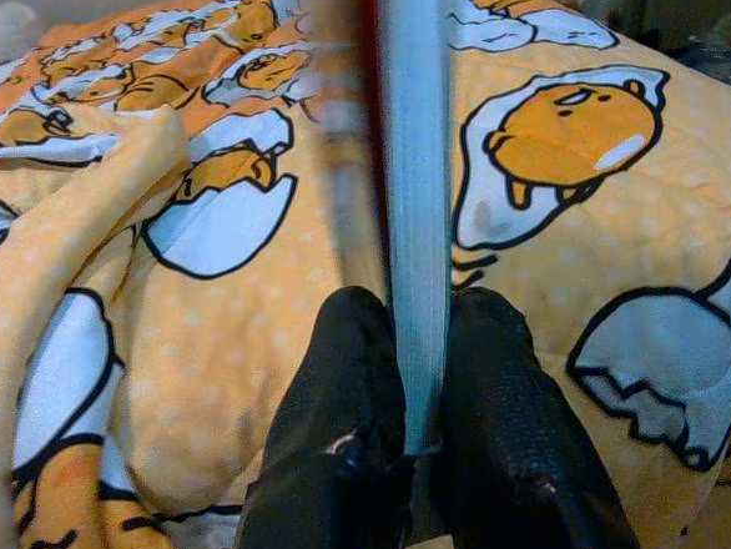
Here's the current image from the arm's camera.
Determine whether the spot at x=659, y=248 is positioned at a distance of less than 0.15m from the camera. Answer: no
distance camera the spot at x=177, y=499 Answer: 0.297m
